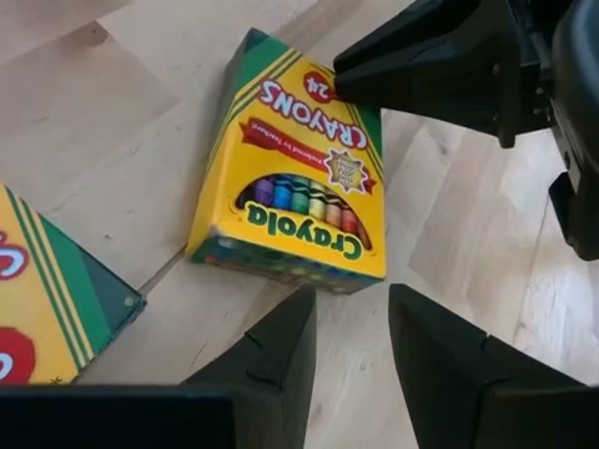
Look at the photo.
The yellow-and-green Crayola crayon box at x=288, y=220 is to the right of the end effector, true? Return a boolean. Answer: false
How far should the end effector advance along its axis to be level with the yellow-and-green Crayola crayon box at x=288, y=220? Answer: 41 millimetres
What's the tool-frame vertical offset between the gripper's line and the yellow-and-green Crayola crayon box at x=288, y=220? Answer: up: 9 millimetres
